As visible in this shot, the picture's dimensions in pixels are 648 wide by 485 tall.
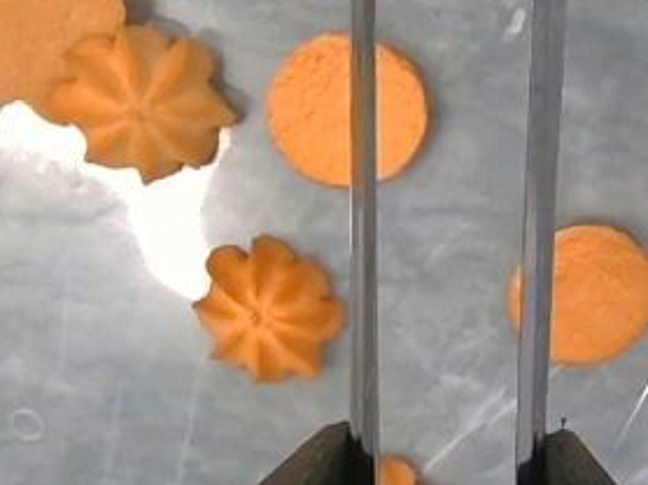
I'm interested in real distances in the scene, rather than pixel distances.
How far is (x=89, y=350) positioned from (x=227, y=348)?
4.8cm

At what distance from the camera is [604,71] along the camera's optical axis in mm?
250

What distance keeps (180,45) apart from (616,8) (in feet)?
0.381

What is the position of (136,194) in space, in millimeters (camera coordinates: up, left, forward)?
(13, 53, 279)

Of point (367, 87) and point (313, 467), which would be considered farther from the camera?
point (367, 87)

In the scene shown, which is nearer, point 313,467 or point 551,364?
point 313,467

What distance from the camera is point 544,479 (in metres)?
0.123

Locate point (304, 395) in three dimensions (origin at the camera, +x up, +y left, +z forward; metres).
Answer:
(-0.048, 0.006, 0.287)

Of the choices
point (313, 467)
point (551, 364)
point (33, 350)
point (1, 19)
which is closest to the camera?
point (313, 467)

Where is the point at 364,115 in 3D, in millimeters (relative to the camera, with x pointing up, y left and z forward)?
(34, -12, 252)

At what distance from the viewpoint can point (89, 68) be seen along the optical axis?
9.97 inches

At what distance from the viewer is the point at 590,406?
0.901 feet

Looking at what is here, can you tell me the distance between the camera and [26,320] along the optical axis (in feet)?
0.967

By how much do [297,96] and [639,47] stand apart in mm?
94

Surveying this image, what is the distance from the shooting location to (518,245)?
26.6 centimetres

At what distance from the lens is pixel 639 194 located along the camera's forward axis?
257 mm

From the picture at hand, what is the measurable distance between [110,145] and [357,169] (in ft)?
0.214

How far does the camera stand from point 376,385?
0.281m

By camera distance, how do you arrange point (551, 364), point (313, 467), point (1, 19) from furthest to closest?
point (551, 364) → point (1, 19) → point (313, 467)

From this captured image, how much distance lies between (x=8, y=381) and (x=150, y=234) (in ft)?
0.224

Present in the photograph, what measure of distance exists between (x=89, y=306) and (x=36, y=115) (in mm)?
57

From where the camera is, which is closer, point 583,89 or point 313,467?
point 313,467

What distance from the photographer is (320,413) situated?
0.288 meters
